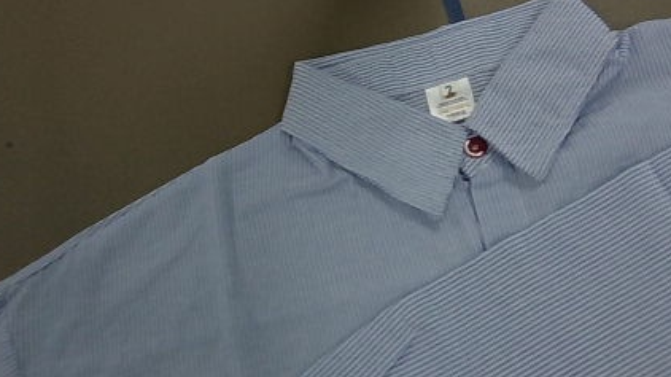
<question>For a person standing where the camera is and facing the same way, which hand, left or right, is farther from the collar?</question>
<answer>left</answer>
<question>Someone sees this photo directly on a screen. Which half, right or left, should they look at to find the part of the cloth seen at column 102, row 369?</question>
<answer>left</answer>
